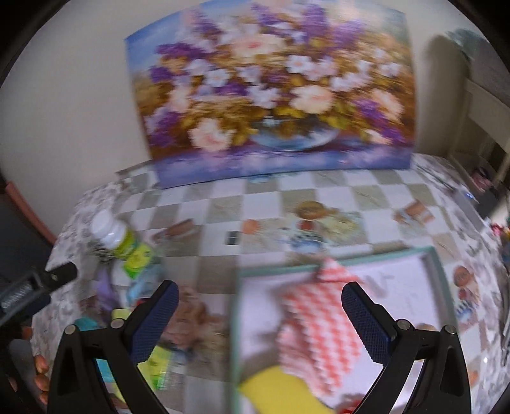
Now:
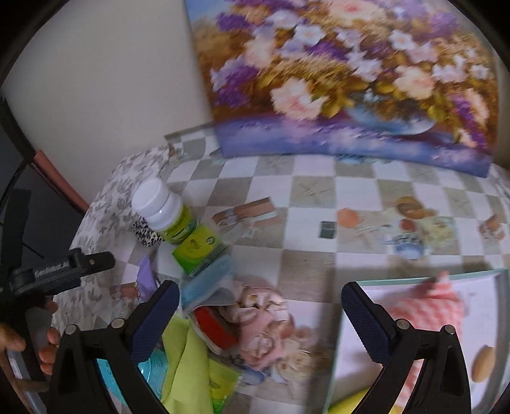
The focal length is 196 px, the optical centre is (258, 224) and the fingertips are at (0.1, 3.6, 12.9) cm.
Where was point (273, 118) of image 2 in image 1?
[194, 153]
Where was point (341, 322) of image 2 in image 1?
[241, 308]
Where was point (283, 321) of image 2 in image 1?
[197, 309]
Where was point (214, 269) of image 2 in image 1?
[150, 275]
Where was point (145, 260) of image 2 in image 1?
[104, 275]
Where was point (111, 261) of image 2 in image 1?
[72, 272]
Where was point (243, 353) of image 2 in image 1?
[171, 337]
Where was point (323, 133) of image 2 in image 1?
[234, 160]
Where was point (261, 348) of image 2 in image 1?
[182, 332]
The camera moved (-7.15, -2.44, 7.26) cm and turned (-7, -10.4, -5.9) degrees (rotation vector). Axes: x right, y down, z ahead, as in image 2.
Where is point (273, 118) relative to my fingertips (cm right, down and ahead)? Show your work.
In image 1: (194, 153)
Lens distortion: too large to triangulate
Depth by eye ≈ 28.8 cm
Right of the camera ≈ 2.4 cm
Down from the camera ≈ -17.4 cm
Offset = (right, down, depth) - fingertips = (2.4, -17.4, 28.8) - (0.1, 3.6, 12.9) = (2.3, -21.0, 15.9) cm
Is that point where the fingertips would close? no
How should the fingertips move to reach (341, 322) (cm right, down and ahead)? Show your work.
In image 1: (241, 308)
Lens distortion: too large to triangulate
Depth by eye ≈ 16.6 cm
Right of the camera ≈ 8.4 cm
Down from the camera ≈ 9.8 cm
Offset = (right, down, depth) - fingertips = (8.4, 9.8, 16.6) - (0.1, 3.6, 12.9) = (8.3, 6.2, 3.7) cm
Is that point where the fingertips would close? no
